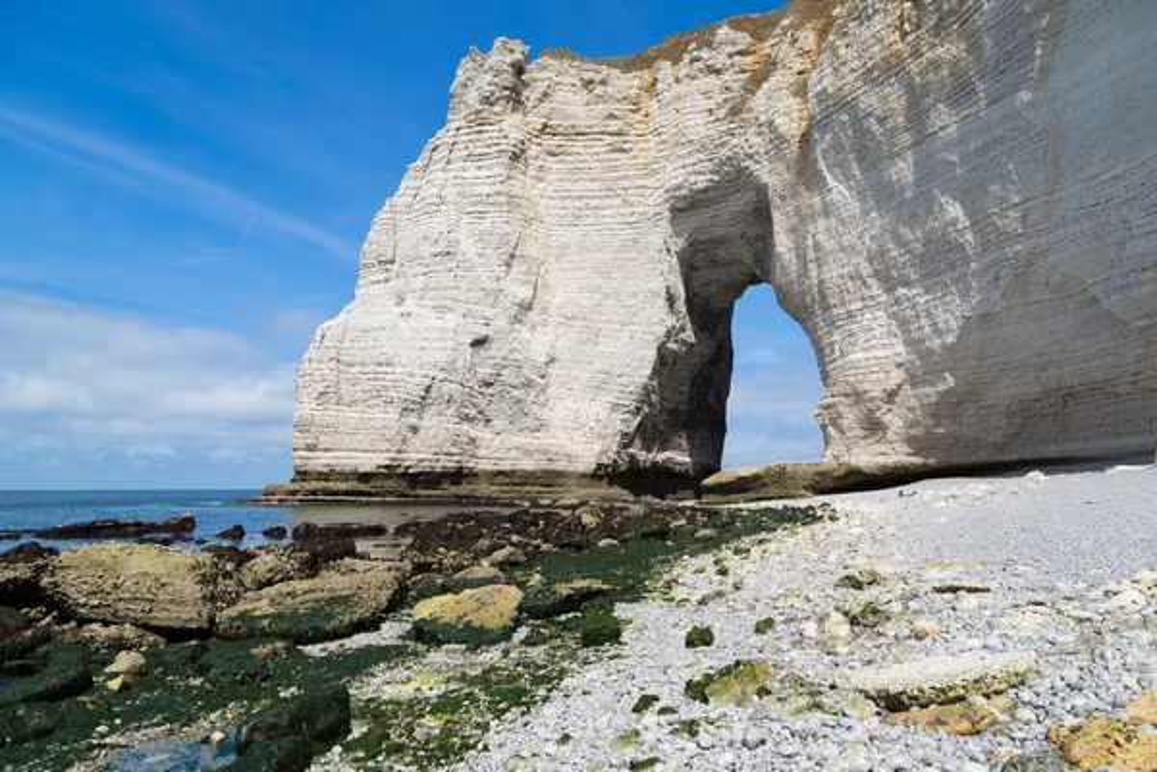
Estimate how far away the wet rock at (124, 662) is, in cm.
594.5
